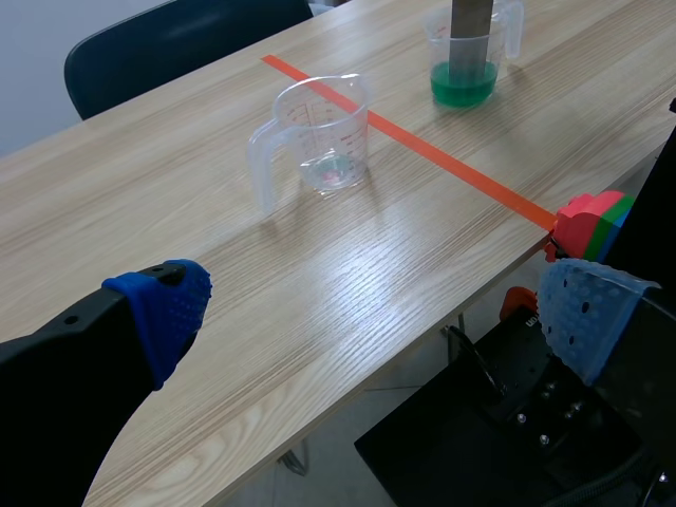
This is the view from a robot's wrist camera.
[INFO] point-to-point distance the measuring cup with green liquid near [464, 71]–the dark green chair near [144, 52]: 51.4 centimeters.
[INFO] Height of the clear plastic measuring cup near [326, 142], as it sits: 8.3 centimeters.
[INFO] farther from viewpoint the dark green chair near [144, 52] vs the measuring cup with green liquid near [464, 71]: The dark green chair.
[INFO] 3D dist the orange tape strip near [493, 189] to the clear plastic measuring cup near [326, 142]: 16.6 centimeters.
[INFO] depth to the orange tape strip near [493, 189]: 40.0 centimeters.
